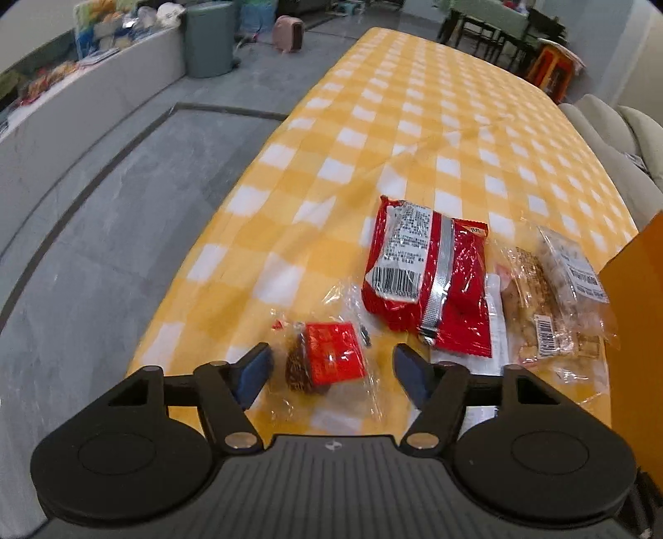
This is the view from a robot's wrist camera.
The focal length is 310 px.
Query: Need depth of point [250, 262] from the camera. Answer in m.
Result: 0.193
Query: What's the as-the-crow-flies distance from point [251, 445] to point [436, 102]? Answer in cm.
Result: 47.6
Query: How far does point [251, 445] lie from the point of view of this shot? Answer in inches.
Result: 2.3
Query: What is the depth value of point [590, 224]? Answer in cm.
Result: 29.4
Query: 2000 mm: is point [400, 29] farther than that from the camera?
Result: yes
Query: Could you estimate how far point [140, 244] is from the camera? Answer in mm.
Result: 666
